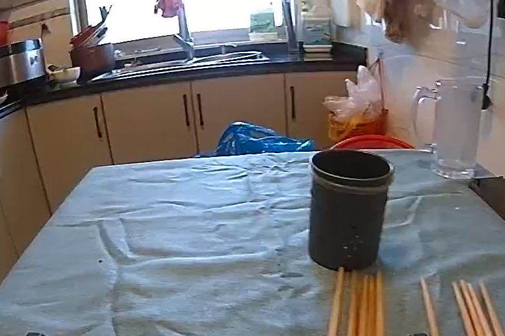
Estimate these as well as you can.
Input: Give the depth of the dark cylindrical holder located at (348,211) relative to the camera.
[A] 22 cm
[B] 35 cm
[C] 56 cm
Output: [B]
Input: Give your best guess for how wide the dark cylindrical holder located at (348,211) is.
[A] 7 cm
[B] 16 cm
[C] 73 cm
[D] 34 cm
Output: [A]
